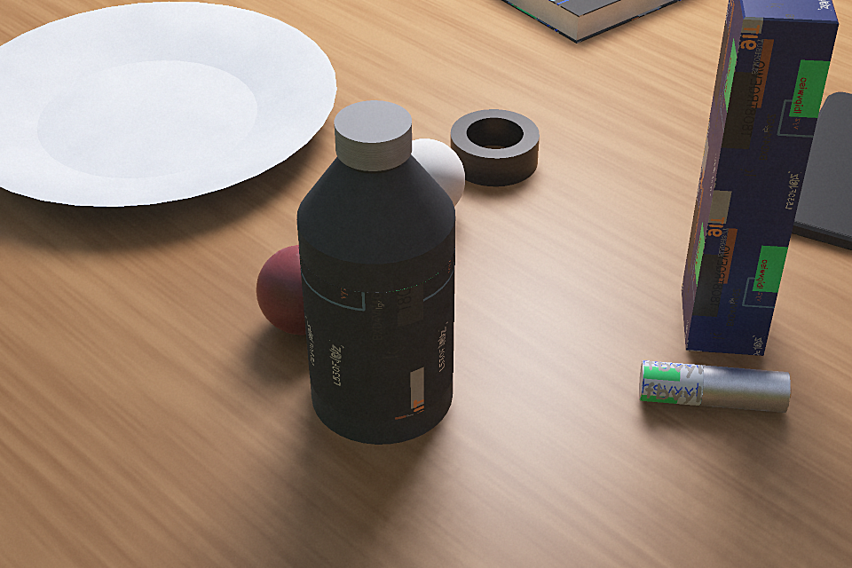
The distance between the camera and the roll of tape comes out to 74.0 cm.
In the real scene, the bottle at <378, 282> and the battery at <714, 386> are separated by 16.7 cm, point to point.
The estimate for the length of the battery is 6.7 cm.
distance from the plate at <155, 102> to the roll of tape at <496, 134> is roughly 20.7 cm
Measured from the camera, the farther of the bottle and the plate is the plate.
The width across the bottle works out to 6.3 cm.
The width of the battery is 1.7 cm.
